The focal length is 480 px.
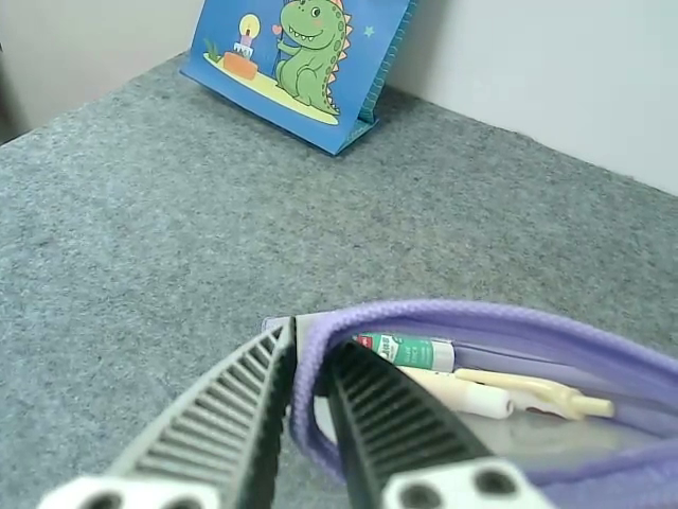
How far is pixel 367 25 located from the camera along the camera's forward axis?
0.413 m

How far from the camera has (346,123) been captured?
43.4 centimetres

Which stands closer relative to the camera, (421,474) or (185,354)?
(421,474)

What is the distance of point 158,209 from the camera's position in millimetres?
386

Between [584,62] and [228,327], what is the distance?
381 millimetres

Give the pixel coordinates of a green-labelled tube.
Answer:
[403, 347]

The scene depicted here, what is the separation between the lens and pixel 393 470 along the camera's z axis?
85 millimetres

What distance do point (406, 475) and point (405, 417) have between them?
0.018 metres

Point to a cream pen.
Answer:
(465, 395)

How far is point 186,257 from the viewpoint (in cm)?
35.7

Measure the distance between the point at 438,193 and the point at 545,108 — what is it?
0.489 feet

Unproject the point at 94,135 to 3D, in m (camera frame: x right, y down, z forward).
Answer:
(-0.222, -0.111, 0.441)

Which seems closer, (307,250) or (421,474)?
(421,474)

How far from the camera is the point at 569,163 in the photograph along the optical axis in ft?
1.537

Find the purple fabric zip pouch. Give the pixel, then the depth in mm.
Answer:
(498, 318), 140 mm

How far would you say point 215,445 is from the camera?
0.295ft

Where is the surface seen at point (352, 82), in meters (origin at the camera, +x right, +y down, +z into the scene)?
(0.014, -0.154, 0.426)

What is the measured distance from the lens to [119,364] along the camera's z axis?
0.298 m

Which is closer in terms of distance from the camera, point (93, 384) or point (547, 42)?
point (93, 384)

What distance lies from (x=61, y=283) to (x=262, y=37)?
0.279 m
